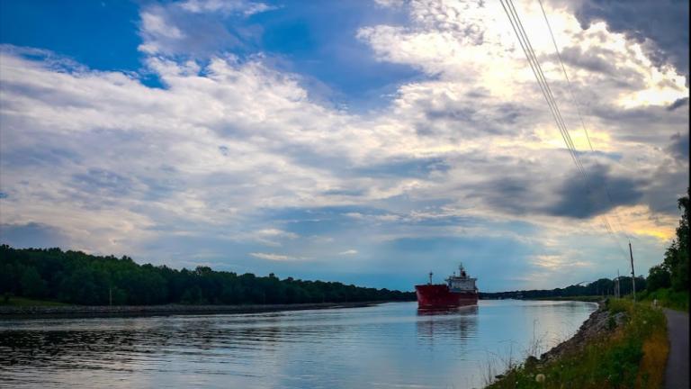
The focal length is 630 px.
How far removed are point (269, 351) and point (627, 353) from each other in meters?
34.9

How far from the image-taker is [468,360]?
40531 millimetres

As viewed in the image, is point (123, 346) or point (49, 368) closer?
point (49, 368)

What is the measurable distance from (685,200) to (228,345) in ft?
189

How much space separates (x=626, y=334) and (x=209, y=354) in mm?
29890

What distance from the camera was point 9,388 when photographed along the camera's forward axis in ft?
95.2

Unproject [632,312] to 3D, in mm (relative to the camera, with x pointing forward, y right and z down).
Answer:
(45031, 20687, 8514)

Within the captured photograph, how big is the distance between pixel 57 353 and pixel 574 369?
38624mm

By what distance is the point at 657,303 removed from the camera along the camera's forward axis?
67062 mm

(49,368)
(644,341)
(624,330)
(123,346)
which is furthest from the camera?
(123,346)

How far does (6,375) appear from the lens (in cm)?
3309

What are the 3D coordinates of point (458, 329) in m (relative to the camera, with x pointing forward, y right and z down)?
(73.25, 13.22, 15.75)

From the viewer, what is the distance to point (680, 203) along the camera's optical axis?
78.7 meters

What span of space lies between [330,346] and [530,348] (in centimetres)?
1605

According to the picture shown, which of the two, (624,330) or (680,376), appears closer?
(680,376)

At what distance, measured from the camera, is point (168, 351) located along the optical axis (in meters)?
48.7

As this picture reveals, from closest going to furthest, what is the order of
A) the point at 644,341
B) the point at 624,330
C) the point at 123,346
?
1. the point at 644,341
2. the point at 624,330
3. the point at 123,346

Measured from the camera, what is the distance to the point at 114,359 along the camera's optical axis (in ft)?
138

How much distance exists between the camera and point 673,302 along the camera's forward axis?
213 ft

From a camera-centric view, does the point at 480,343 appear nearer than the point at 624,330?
No

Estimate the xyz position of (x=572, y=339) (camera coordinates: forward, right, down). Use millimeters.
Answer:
(46844, 17007, 10877)

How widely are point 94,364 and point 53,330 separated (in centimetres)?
3836

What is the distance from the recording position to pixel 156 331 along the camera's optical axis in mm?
74625
